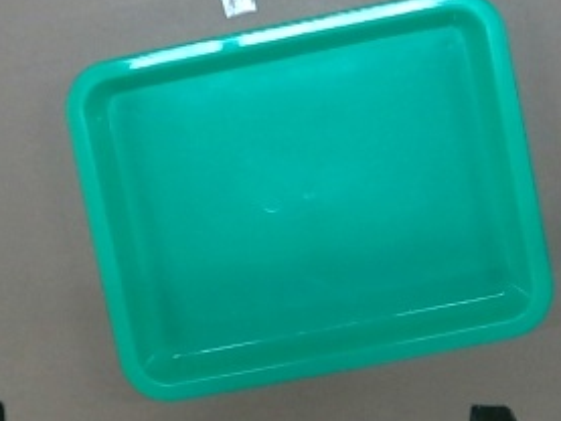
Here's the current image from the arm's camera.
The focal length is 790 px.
Estimate how far from the lens the surface at 114,397 is. (Unit: millimeters) Roughly is fine.
Answer:
Approx. 661 millimeters.
What depth would a depth sensor at the camera report for the surface at 225,363? (Unit: millimeters) Roughly is fine.
Answer:
Approx. 635 millimeters.
How far from the camera would you say the surface at 175,201 is? (Unit: millimeters) Roughly is fine.
Answer:
Approx. 625 millimeters.
Compute the depth of the surface at 545,201 in camera coordinates. (Unit: millimeters) Roughly is fine.
Answer:
Approx. 614 millimeters.
What is the Euclidean distance between the surface at 114,397 and the surface at 391,96? (Unit: millimeters) Roughly is fine.
Answer:
Approx. 332 millimeters.
Quick one: depth of the surface at 94,203? (Unit: millimeters) Roughly is fine.
Answer:
Approx. 597 millimeters.
The surface at 290,47 is how far from the camera? (Unit: millimeters) Roughly is fine.
Answer:
Approx. 589 millimeters.
What's the as-the-crow-flies distance from the surface at 94,203 to the surface at 175,201? (Unit: millimeters) Roughly is fine.
Answer:
Approx. 64 millimeters.
